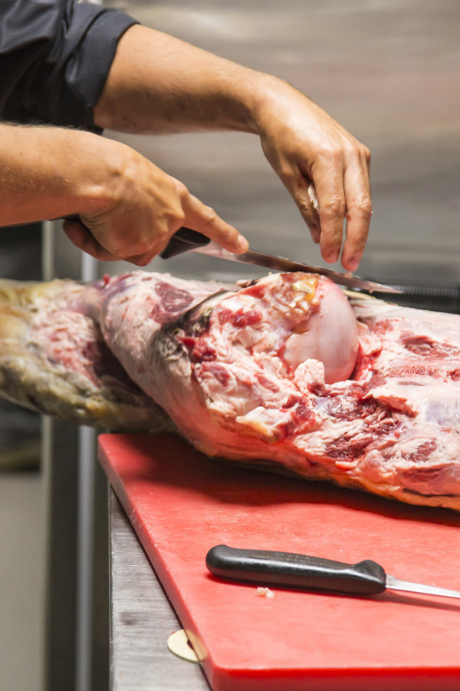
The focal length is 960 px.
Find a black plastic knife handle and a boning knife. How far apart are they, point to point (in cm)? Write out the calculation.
Black plastic knife handle: pixel (295, 570), depth ≈ 62.7 cm
Boning knife: pixel (263, 259), depth ≈ 85.1 cm
Difference across the image ≈ 22.2 cm
Depth difference = 85.1 − 62.7 = 22.4 cm
Distance = √(difference across the image² + depth difference²) = √(22.2² + 22.4²) = 31.5 cm
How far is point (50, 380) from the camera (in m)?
0.99
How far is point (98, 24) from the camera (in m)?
1.05
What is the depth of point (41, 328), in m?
1.02
